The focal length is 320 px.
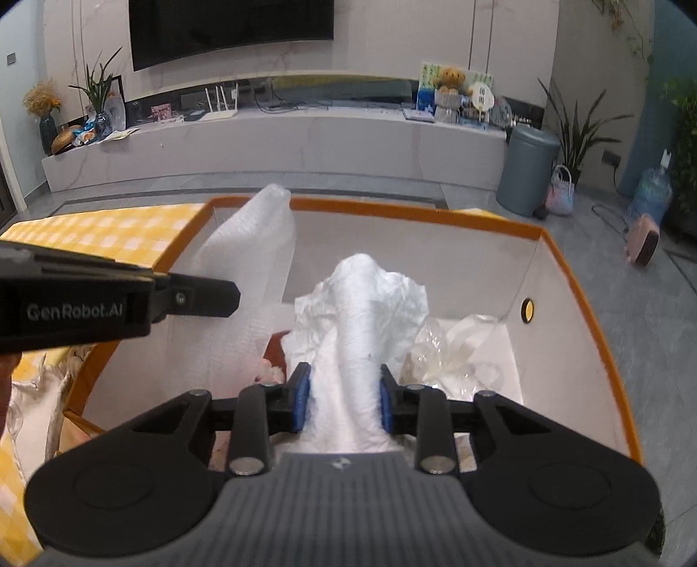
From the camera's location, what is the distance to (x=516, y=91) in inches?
51.24

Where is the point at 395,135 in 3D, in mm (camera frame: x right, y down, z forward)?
(229, -719, 1362)

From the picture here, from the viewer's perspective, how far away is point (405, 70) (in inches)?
52.67

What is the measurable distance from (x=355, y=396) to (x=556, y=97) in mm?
1952

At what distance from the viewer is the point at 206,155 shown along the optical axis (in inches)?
58.71

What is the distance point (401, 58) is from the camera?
1.29 meters

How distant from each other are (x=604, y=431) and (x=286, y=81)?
181.7cm

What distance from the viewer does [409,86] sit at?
1399 mm

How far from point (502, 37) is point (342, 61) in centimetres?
84.4

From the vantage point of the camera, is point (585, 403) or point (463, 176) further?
point (463, 176)

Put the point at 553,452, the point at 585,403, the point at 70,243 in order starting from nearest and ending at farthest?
the point at 553,452 < the point at 585,403 < the point at 70,243

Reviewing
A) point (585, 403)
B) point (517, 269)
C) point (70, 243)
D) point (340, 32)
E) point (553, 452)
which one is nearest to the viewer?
point (553, 452)

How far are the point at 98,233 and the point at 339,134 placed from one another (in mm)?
1214

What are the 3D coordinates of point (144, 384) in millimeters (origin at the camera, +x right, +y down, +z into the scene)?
(-128, 58, 174)

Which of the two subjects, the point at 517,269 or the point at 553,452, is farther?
the point at 517,269

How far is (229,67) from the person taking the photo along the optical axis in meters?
1.36

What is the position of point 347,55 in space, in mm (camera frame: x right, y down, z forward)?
(8, -1180, 1311)

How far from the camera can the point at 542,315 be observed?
0.23 meters

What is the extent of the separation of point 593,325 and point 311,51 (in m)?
1.71

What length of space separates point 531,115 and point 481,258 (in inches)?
67.62

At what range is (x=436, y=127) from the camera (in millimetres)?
1306

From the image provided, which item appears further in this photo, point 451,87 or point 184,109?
point 184,109

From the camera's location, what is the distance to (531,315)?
0.24 meters
